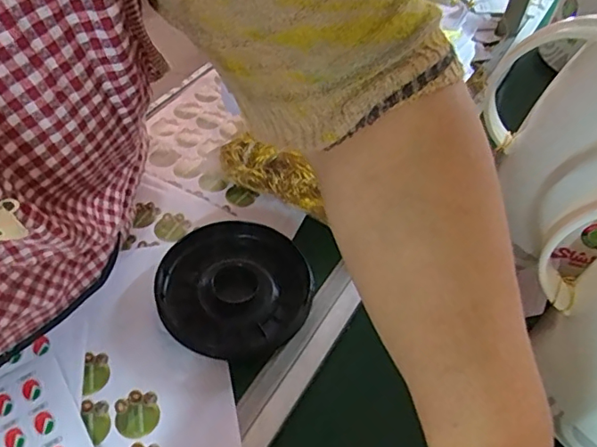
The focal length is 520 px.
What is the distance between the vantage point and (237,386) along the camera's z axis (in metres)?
0.443

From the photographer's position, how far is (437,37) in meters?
0.266

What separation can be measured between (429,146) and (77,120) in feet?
0.592

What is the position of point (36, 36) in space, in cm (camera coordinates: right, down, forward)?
(-11.3, -8.1, 22.5)

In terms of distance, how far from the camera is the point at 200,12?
248mm

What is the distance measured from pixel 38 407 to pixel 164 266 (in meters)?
0.152

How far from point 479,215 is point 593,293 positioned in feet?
0.997

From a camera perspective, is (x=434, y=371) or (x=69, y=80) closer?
(x=434, y=371)

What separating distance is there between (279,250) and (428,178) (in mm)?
271

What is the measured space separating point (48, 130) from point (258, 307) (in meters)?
0.273

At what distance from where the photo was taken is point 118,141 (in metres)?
0.314

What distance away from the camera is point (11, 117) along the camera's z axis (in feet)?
0.796

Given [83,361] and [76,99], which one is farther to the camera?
[83,361]

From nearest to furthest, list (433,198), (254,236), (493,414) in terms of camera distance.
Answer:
(493,414) < (433,198) < (254,236)

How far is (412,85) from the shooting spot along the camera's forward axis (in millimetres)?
260

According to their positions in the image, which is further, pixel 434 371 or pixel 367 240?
pixel 367 240

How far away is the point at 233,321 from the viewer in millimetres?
475

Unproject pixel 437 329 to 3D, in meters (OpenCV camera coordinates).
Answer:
(0.062, 0.048, 0.236)

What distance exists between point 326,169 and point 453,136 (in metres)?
0.070

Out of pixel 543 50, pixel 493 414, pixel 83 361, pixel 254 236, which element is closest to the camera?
pixel 493 414

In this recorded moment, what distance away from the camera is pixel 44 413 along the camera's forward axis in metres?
0.412

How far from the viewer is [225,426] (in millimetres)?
413

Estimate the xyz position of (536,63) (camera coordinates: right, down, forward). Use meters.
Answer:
(0.370, -0.248, 0.813)
